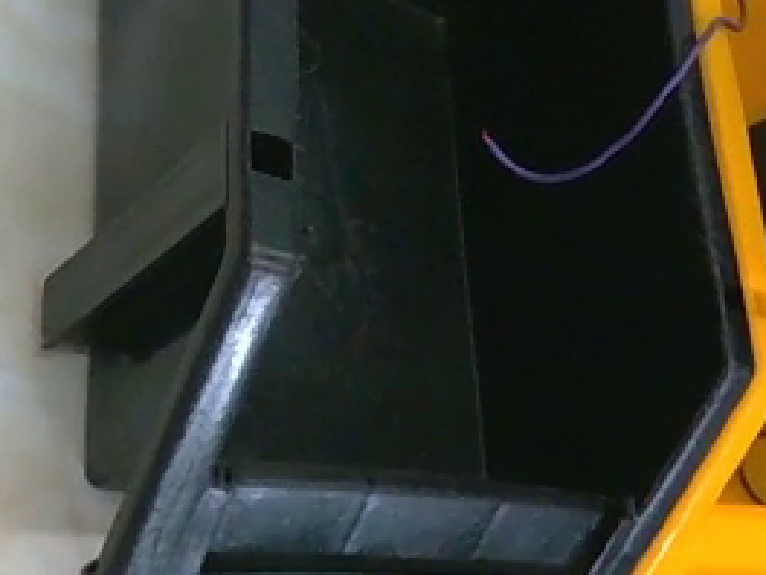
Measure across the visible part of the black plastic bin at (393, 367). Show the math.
True size ≈ 13.0 cm
Edge pixels: (101, 131), (710, 135)
Size in the image = √((710 - 101)² + (135 - 131)²) = 609 px
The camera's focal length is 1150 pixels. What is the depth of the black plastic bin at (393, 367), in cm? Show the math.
Distance = focal length × true size / size in the image = 1150 × 13.0 / 609 = 24.5 cm
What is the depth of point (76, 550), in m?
0.208
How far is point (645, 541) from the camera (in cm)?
25.2
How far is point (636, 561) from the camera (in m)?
0.254
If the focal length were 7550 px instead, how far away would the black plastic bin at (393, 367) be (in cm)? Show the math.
Distance = focal length × true size / size in the image = 7550 × 13.0 / 609 = 161.2 cm
